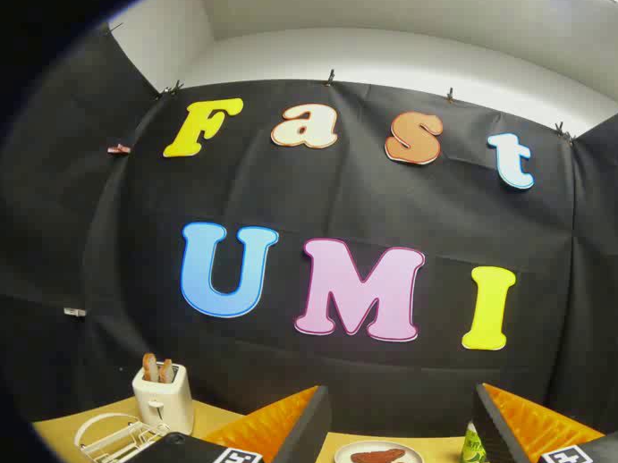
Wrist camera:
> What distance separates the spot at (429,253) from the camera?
77.8 centimeters
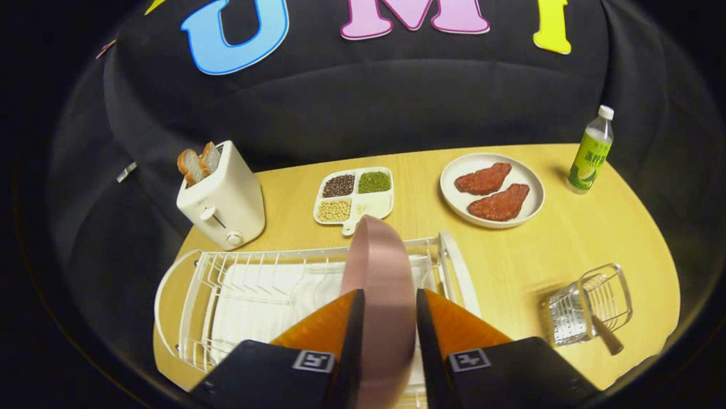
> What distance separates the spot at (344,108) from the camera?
50.1 centimeters
